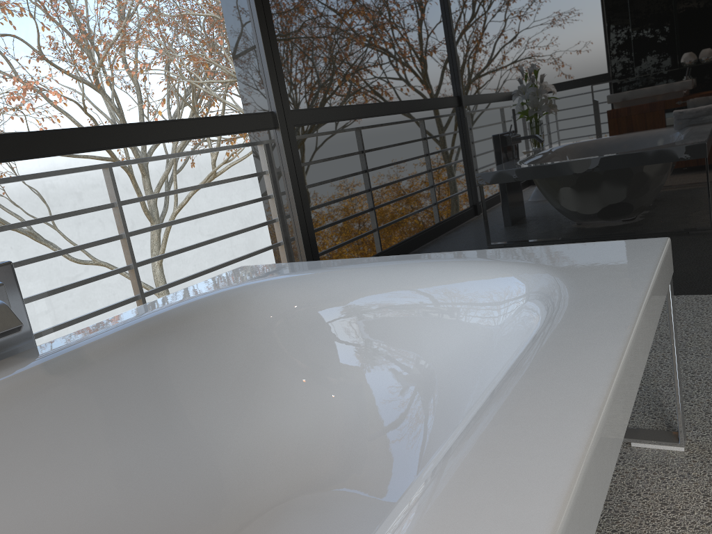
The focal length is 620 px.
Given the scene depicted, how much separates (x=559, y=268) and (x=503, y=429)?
0.72 m

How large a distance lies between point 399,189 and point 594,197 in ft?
3.02

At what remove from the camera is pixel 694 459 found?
1.42m

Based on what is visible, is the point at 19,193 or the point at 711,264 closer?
the point at 711,264

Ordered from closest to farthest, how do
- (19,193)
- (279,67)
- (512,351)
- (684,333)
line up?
1. (512,351)
2. (684,333)
3. (279,67)
4. (19,193)

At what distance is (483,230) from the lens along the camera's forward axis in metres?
2.89

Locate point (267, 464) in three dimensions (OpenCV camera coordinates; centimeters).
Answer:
(-23, 52, 157)

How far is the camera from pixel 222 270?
4639 mm

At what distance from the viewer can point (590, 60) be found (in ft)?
8.13

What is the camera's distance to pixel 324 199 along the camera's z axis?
3.30m

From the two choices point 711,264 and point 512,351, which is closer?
point 512,351

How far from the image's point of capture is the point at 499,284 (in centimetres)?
141

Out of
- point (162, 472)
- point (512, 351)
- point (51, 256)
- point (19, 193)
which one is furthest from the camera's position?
point (51, 256)

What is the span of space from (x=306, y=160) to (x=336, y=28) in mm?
686

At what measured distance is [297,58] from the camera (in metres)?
3.17

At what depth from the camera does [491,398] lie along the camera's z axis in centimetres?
78

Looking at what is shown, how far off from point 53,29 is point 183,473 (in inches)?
132

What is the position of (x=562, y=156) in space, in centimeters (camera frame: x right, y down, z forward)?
(88, -44, 263)

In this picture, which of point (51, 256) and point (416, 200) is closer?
point (416, 200)

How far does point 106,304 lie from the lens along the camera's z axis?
3807mm

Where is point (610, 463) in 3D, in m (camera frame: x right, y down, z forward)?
(0.29, 0.23, 0.70)

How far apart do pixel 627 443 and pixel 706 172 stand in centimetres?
134

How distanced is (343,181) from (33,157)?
151 centimetres
